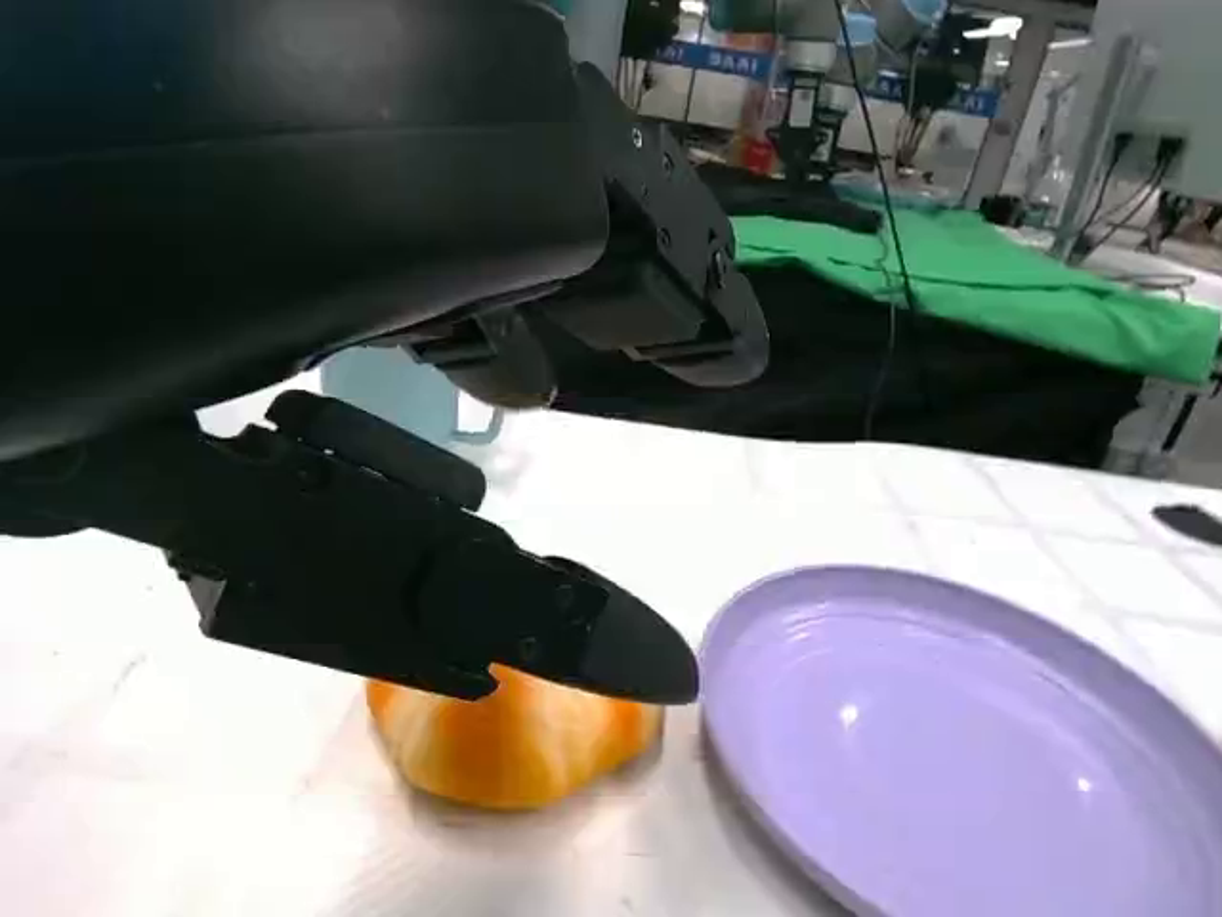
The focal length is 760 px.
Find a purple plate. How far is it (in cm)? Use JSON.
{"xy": [951, 759], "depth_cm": 29.2}
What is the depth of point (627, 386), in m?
0.786
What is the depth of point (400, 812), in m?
0.240
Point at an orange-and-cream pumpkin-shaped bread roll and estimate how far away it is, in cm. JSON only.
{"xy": [524, 746], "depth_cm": 23.7}
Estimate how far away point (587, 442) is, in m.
0.518
